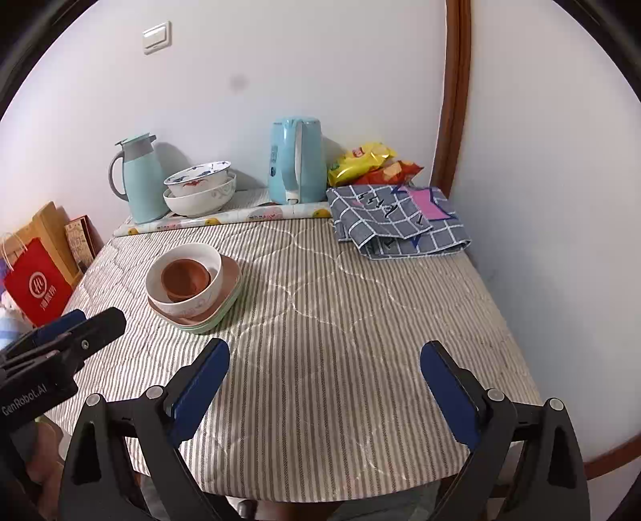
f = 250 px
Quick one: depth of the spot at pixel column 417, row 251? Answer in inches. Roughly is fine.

Looks like 18 inches.

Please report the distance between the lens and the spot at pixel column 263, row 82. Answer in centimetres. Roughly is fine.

I'd estimate 47 centimetres.

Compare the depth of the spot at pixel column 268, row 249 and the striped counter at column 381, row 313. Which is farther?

The spot at pixel column 268, row 249 is farther.

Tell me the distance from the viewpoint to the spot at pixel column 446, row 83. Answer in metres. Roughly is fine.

The camera is 0.48 metres from the spot at pixel column 446, row 83.

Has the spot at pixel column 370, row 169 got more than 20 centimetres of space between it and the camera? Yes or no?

Yes.

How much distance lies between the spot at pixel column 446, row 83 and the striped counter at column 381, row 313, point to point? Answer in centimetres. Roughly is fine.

Straight line: 66 centimetres.

